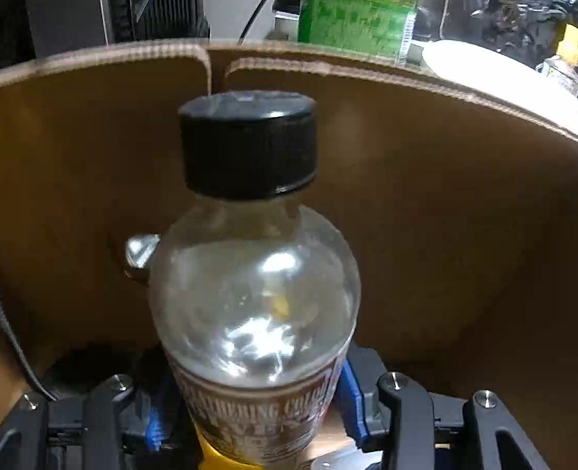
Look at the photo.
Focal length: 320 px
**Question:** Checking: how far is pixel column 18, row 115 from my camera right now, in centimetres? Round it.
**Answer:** From where the picture was taken, pixel column 18, row 115 is about 6 centimetres away.

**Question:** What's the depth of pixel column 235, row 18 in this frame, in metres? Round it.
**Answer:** From where the picture was taken, pixel column 235, row 18 is about 0.32 metres away.

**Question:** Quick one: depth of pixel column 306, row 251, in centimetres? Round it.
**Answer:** From the lens, pixel column 306, row 251 is about 7 centimetres away.

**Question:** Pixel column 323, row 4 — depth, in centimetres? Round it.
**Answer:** Along the camera's viewing axis, pixel column 323, row 4 is 12 centimetres out.

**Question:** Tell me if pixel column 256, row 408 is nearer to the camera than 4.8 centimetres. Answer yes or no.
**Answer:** No.

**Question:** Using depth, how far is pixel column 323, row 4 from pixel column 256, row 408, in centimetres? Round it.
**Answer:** From pixel column 323, row 4 to pixel column 256, row 408 it is 16 centimetres.

